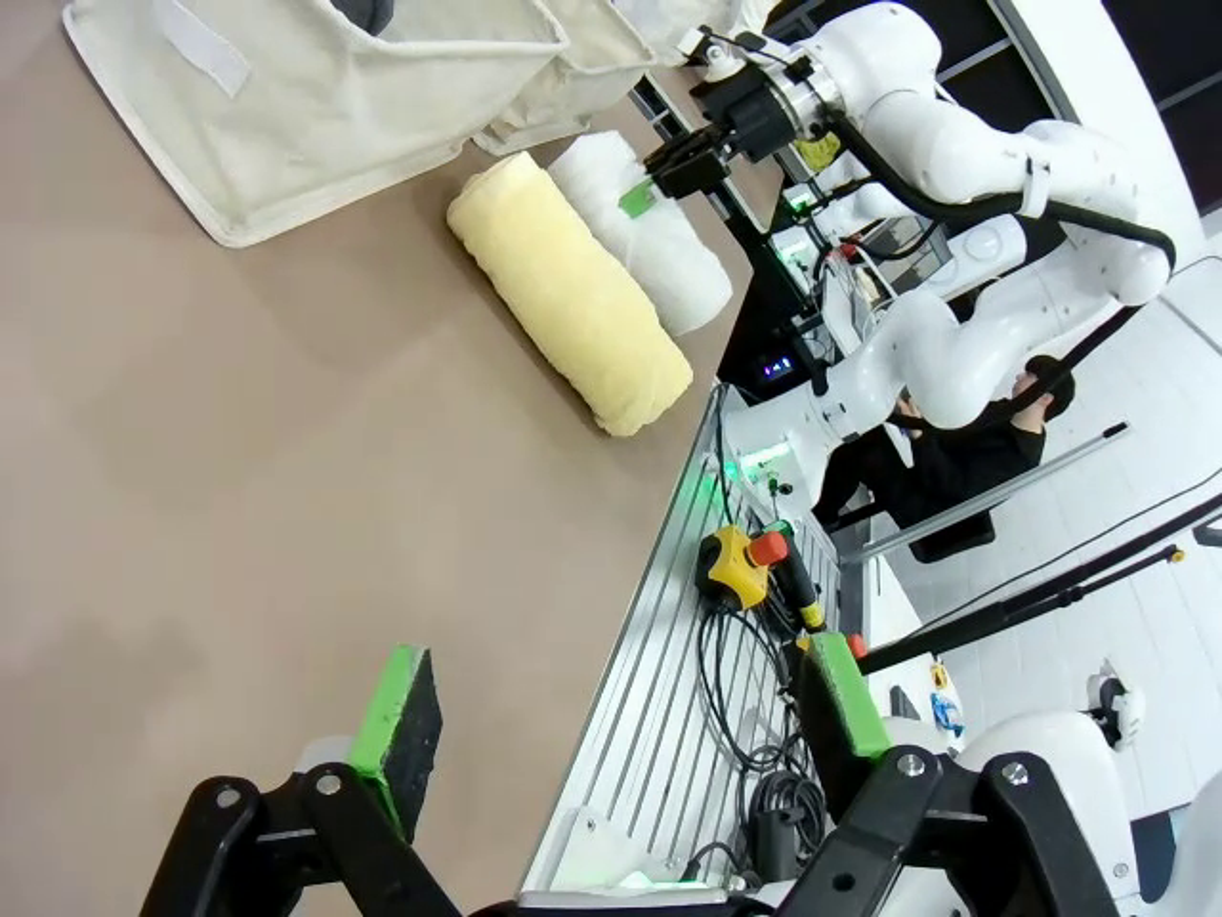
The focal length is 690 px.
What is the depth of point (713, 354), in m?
0.771
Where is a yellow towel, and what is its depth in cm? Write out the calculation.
Location: (569, 295)
Endpoints: (477, 176), (662, 410)
Span in the image = sqrt((662 - 477)^2 + (410 - 176)^2) = 298 px
Physical span: about 20.8 cm
Distance = focal length * physical span / span in the image = 690 * 20.8 / 298 = 48.2 cm
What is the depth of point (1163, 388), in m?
2.403
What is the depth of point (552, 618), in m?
0.390
